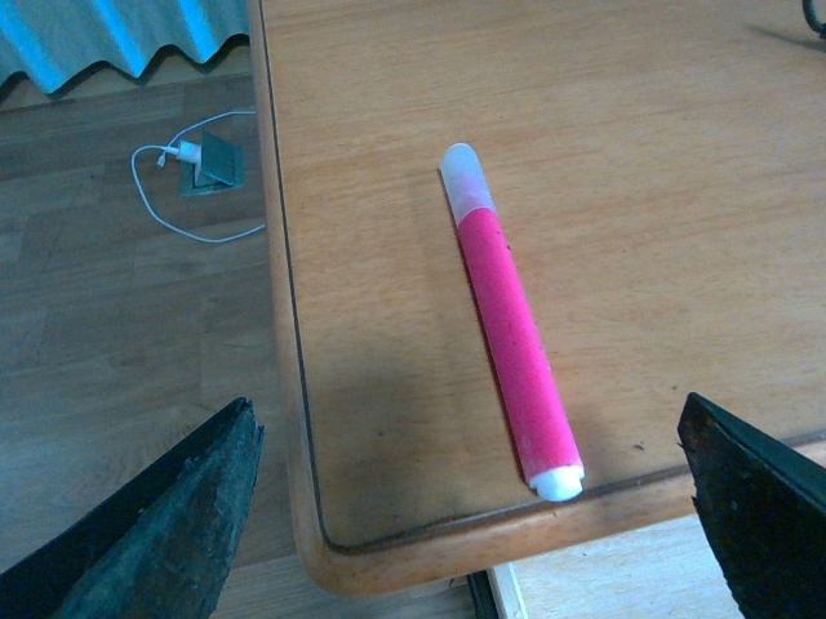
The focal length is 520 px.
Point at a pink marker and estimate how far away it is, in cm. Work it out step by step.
Pixel: (515, 350)
Edge pixels: (483, 331), (532, 315)
Size in the image = √((532 − 483)² + (331 − 315)²) = 52 px
Actual size ≈ 1.6 cm
Depth = focal length × actual size ÷ size in the image = 520 × 1.6 ÷ 52 = 16.0 cm
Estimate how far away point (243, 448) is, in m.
0.09
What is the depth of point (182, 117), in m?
1.01
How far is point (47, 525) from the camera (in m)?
0.62
